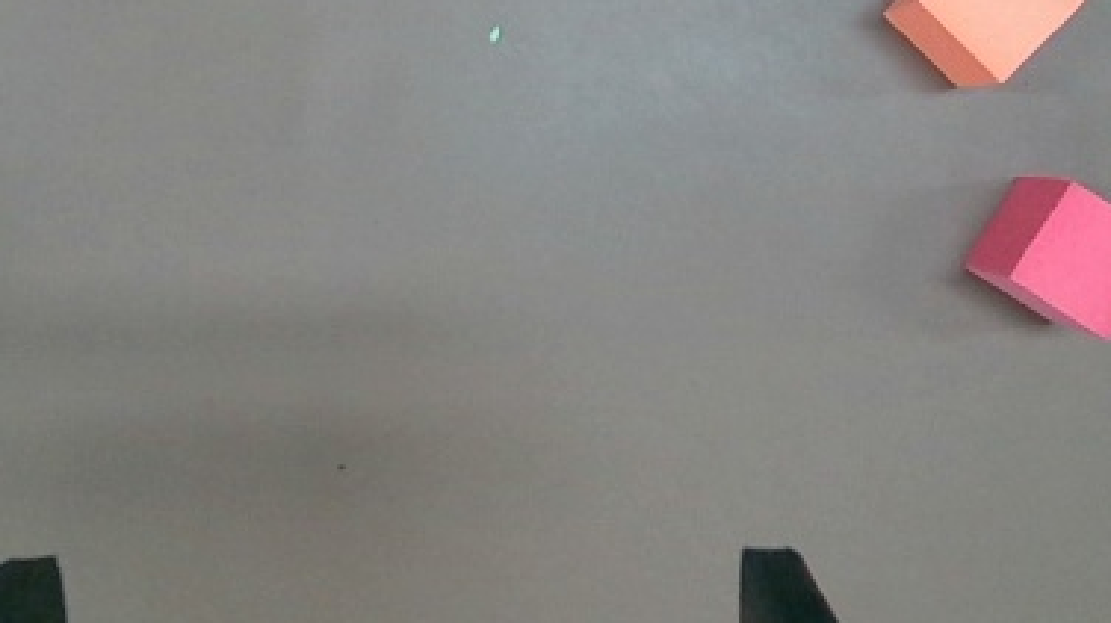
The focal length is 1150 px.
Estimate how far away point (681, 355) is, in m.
0.642
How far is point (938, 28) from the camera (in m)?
0.588
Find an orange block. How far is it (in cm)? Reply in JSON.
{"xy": [982, 4], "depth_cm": 57.7}
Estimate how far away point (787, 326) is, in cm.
64.1
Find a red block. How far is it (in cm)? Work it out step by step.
Position in the image: (1065, 258)
Opposite edges: (1031, 309), (1101, 200)
Span in pixels = √((1101 - 1031)² + (309 - 200)²) = 130 px
Physical span ≈ 6.6 cm
Distance from the camera = focal length · physical span / span in pixels = 1150 · 6.6 / 130 = 58.4 cm
